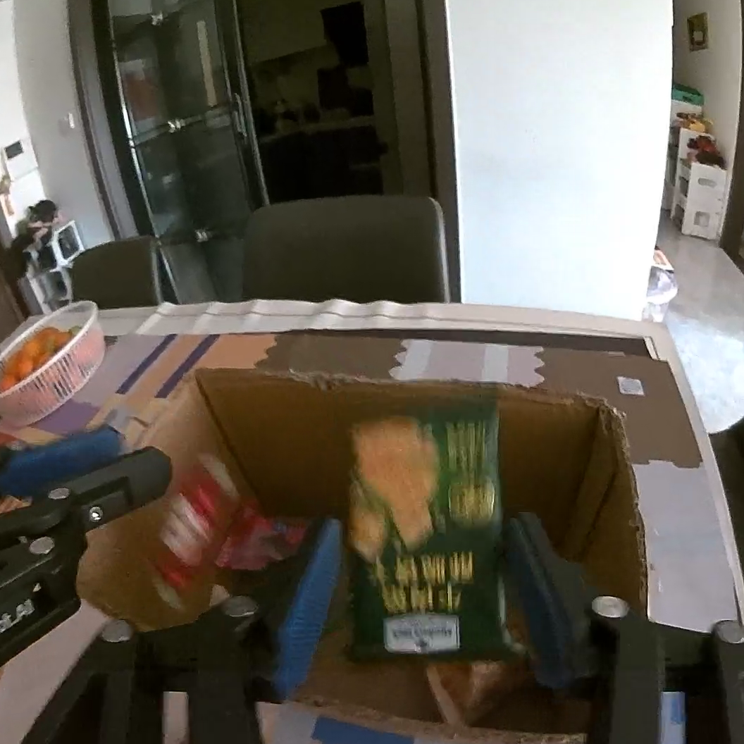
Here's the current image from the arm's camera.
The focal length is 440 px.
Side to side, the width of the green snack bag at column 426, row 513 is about 4.0 cm.
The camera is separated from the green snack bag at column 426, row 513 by 11.1 cm.
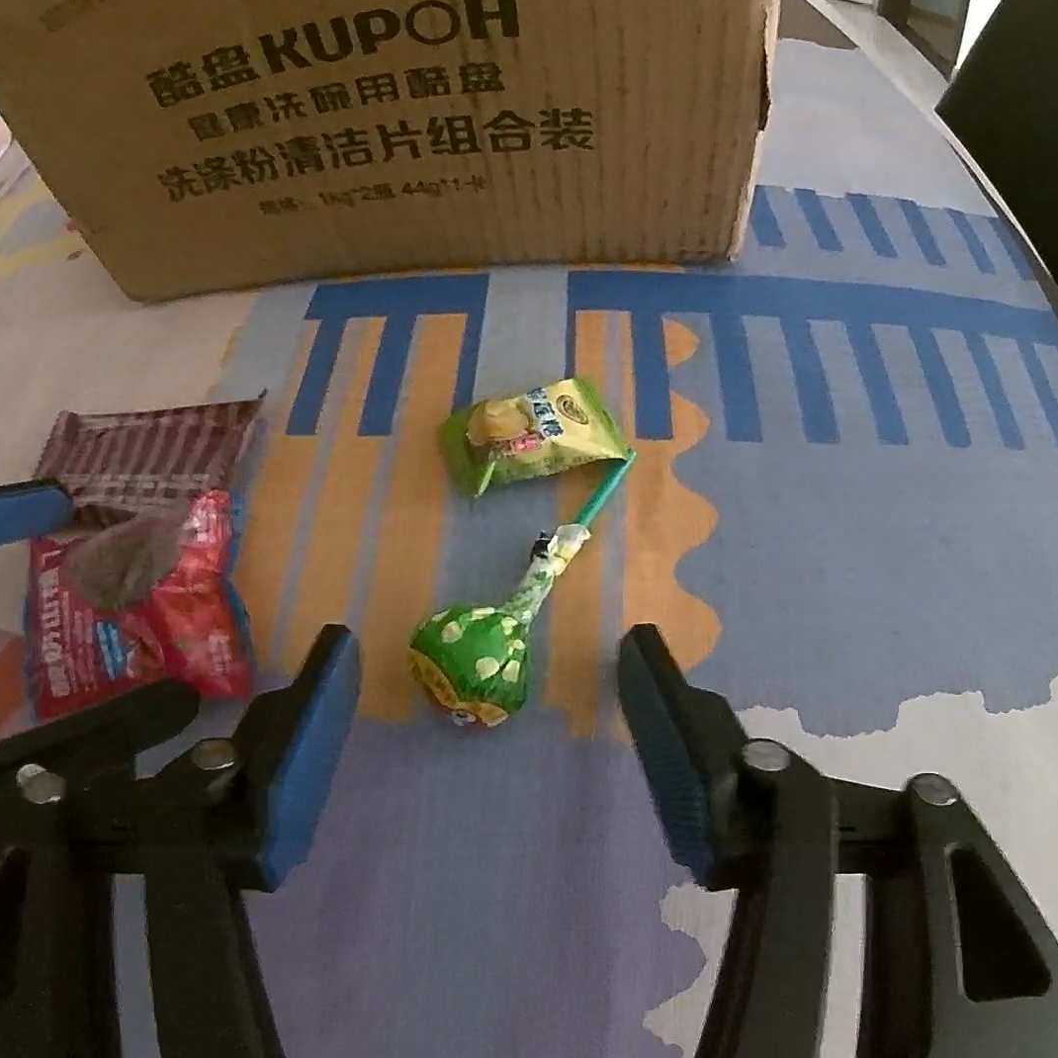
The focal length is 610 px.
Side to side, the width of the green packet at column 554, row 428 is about 2.0 cm.
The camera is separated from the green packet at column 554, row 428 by 14.2 cm.
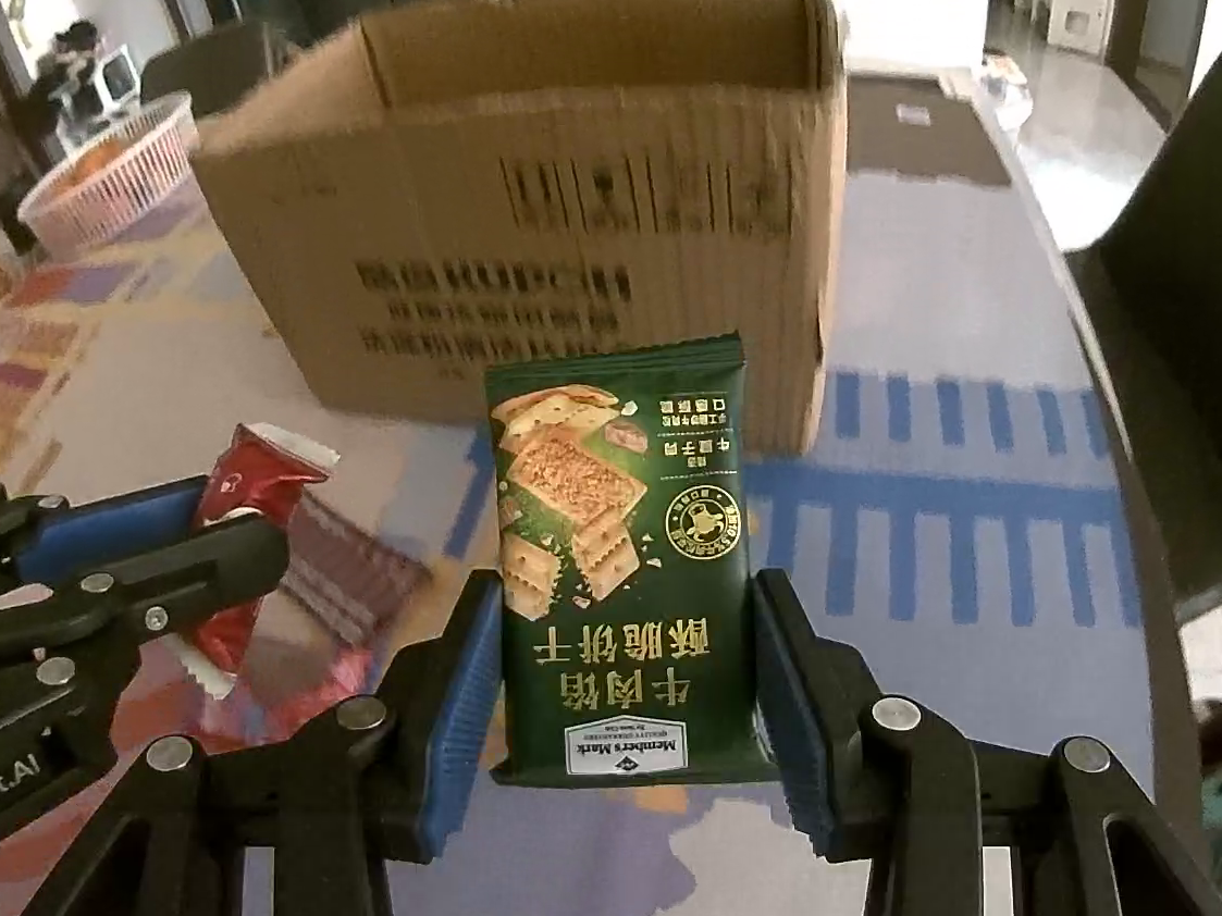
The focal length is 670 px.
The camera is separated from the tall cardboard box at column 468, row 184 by 18.6 cm.
